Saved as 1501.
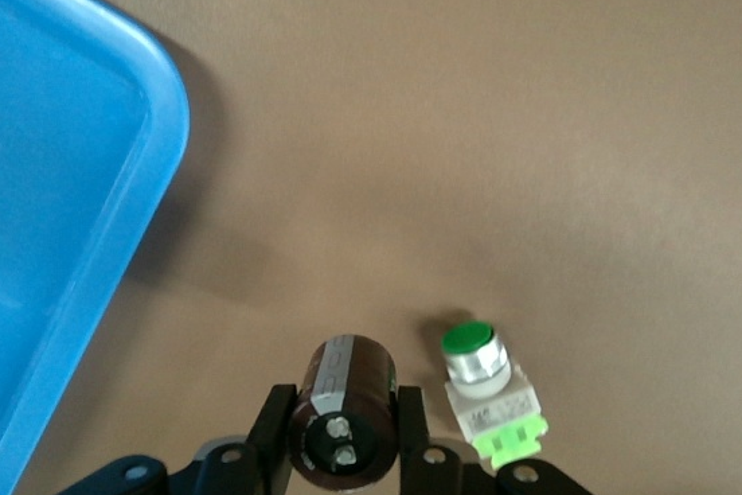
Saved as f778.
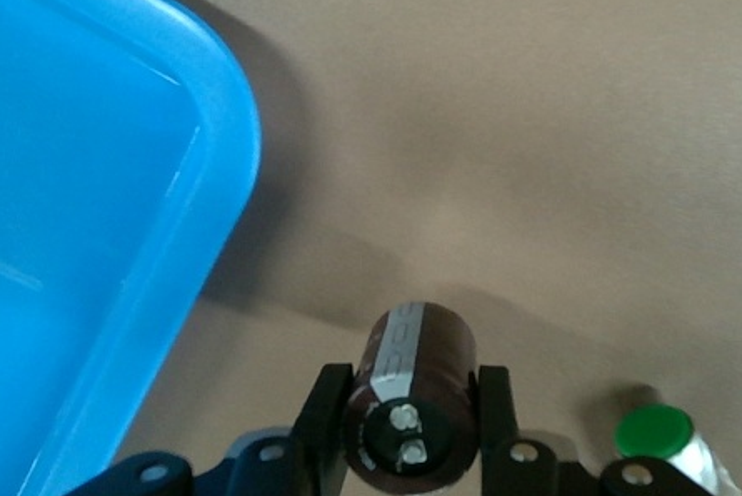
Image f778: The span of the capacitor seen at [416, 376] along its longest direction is 48 mm.
